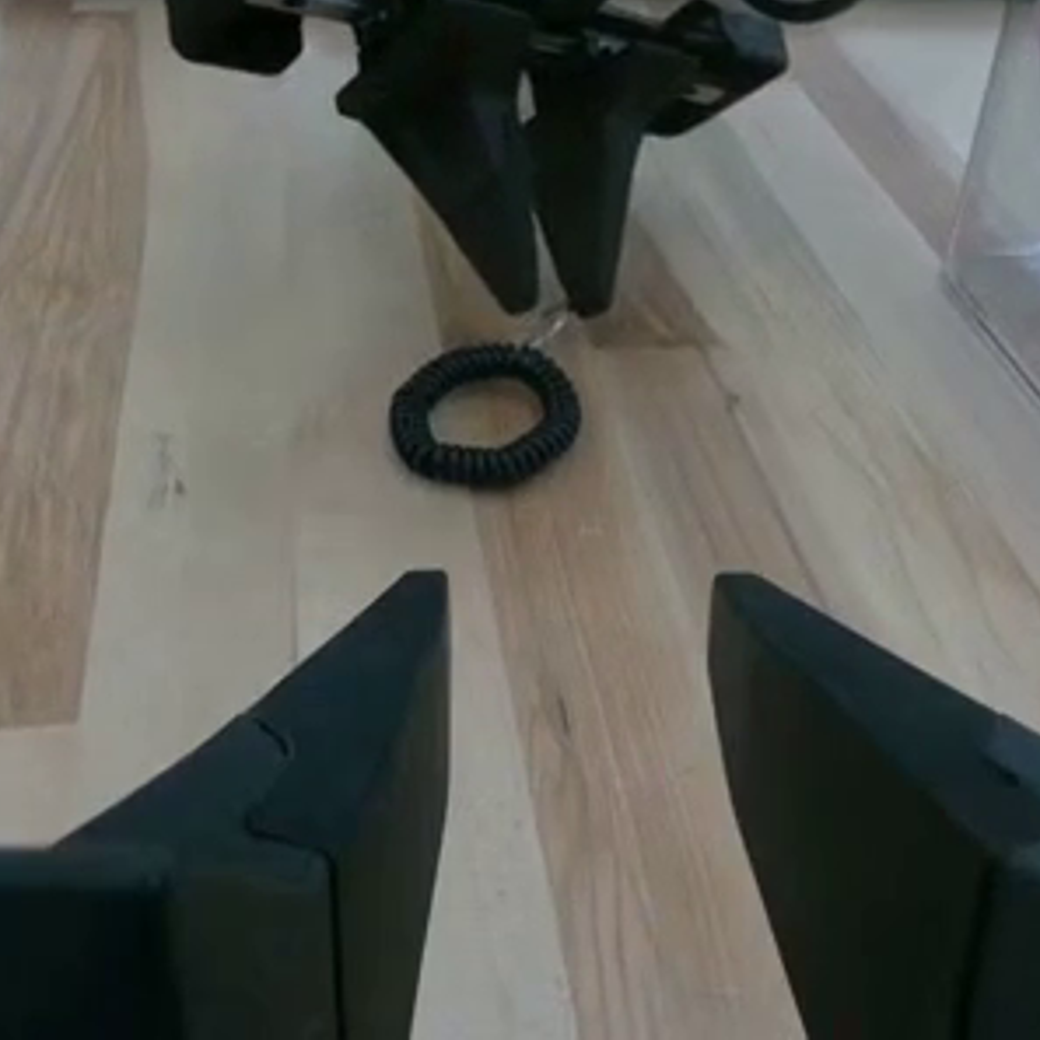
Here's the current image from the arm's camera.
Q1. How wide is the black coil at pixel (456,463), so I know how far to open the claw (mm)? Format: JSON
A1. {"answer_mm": 48}

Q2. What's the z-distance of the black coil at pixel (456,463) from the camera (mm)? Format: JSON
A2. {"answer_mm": 279}

